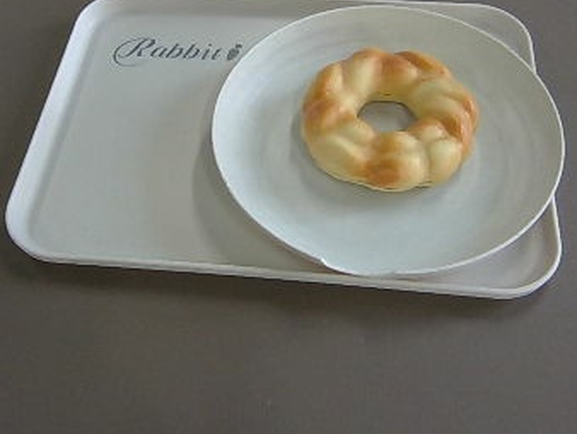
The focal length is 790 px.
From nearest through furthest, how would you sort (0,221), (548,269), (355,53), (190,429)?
1. (190,429)
2. (548,269)
3. (0,221)
4. (355,53)

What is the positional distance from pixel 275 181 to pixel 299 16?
14.7 centimetres

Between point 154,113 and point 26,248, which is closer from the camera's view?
point 26,248

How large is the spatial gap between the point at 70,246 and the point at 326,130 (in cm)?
15.9

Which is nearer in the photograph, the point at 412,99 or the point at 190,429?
the point at 190,429

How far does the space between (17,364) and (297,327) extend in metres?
0.144

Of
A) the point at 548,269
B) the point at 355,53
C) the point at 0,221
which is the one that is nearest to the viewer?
the point at 548,269

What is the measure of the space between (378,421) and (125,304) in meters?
0.143

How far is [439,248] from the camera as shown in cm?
43.3

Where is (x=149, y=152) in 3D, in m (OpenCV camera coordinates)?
(-0.085, -0.039, 0.481)

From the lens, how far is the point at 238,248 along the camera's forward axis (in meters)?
0.441

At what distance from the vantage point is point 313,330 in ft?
1.364

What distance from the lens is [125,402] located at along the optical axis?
0.396m

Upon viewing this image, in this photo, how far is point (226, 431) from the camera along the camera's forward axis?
388 millimetres

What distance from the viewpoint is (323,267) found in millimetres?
433

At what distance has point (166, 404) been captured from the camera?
0.395m

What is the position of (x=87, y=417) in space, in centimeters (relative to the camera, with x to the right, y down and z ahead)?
(-9.8, 9.7, 39.2)

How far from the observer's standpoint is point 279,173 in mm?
467

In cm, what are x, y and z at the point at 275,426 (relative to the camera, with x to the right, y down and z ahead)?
(-0.6, 9.9, 38.9)

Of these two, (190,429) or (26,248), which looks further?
(26,248)

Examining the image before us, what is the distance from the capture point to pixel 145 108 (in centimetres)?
50.2

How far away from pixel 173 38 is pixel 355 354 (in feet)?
0.844

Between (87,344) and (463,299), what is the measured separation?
7.73 inches
